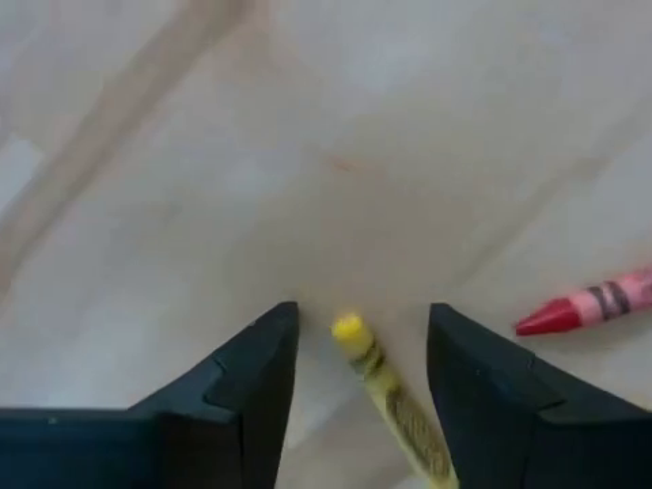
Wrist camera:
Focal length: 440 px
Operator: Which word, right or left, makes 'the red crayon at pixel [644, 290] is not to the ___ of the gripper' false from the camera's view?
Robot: right
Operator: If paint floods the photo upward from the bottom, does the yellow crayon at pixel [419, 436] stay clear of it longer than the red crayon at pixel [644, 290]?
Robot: no
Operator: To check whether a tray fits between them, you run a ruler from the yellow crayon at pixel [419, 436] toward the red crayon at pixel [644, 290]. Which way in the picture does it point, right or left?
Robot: right
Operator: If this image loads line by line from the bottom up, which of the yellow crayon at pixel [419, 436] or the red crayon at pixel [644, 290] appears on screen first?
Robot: the yellow crayon
